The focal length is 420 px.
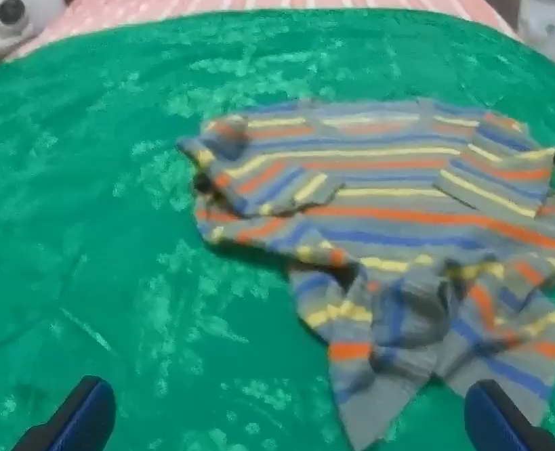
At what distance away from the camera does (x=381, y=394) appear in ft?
0.76

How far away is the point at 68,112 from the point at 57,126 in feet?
0.19

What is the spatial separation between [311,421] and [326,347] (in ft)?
0.18

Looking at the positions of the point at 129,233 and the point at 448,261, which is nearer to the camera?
the point at 448,261

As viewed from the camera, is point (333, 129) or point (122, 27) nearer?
point (333, 129)

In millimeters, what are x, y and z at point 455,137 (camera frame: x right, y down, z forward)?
(220, -114, 482)

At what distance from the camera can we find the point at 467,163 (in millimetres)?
436

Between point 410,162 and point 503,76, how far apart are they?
0.39 meters

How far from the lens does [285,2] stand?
50.06 inches

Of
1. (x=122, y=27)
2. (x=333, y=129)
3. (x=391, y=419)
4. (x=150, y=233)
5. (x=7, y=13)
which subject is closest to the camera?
(x=391, y=419)

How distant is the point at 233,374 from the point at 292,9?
127.7cm

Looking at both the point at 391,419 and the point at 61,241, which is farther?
the point at 61,241

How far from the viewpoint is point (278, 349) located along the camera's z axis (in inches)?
11.04

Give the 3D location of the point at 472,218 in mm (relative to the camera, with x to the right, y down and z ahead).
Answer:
(179, -9, 357)

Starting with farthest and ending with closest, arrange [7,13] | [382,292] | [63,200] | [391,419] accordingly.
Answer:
[7,13]
[63,200]
[382,292]
[391,419]

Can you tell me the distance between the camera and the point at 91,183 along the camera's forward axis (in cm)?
47.9

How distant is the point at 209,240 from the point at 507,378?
0.26m

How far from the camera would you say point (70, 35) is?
1418mm

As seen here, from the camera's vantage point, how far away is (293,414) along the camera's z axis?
0.796 ft

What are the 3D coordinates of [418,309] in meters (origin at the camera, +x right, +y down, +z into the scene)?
(0.091, 0.053, 0.256)

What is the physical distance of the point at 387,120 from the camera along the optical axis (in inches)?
20.83

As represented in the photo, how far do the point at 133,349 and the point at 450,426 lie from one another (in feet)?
0.75

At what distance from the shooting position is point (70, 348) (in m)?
0.29
